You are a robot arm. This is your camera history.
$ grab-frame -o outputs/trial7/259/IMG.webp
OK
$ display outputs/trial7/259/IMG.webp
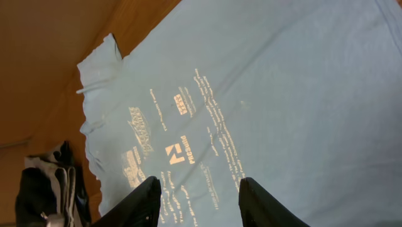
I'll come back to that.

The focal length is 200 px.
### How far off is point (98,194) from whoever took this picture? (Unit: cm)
60.1 cm

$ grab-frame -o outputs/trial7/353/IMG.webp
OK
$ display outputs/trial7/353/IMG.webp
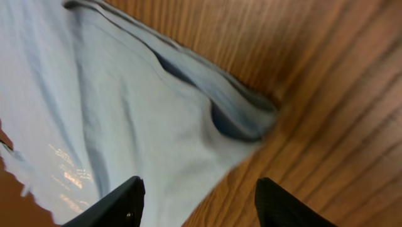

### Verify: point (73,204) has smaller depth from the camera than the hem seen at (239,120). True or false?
false

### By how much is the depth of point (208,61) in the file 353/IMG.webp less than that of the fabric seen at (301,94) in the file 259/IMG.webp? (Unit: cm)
15.8 cm

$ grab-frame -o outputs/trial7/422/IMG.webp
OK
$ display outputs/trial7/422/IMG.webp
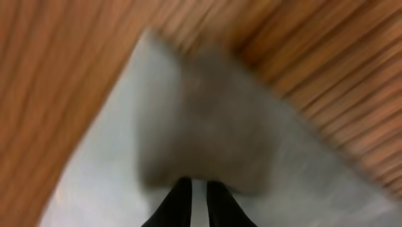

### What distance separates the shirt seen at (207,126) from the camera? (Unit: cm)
9.2 cm

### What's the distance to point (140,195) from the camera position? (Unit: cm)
11.0 cm

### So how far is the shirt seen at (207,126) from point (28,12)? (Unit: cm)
9.1 cm

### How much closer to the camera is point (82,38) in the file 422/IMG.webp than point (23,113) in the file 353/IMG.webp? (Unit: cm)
21.6 cm

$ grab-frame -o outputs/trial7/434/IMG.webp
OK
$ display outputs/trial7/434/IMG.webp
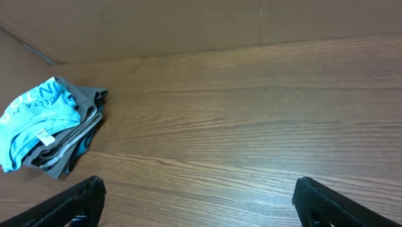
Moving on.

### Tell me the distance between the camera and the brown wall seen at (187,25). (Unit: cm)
59.8 cm

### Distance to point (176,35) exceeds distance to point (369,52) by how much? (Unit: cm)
13.9 cm

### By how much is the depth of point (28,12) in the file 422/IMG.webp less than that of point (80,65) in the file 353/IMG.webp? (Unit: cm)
9.1 cm

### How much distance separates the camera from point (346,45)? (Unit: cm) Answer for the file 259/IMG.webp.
24.5 cm

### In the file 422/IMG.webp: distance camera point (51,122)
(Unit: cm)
10.1 cm

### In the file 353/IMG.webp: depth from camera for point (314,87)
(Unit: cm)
9.8 cm

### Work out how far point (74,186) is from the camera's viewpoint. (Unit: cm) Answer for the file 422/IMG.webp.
11.4 cm

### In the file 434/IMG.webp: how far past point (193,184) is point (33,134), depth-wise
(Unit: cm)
8.4 cm

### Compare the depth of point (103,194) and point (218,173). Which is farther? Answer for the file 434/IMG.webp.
point (218,173)

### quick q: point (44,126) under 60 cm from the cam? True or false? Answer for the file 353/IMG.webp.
true

